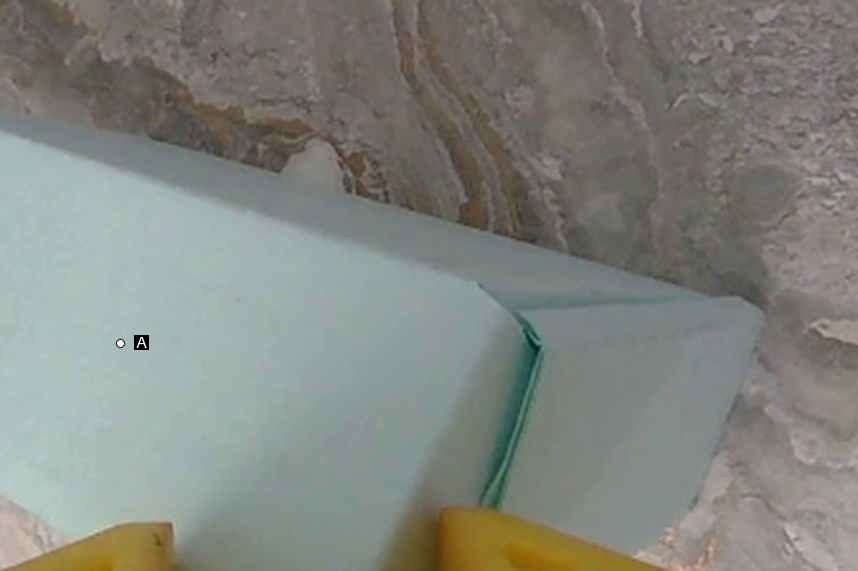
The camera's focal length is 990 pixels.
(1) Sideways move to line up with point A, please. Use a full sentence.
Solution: With respect to the gripper tips, the lateral displacement of point A is 2.1 centimeters to the left.
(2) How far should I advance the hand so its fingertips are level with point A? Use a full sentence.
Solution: The remaining forward travel before the fingers are even with point A is 2.3 centimeters.
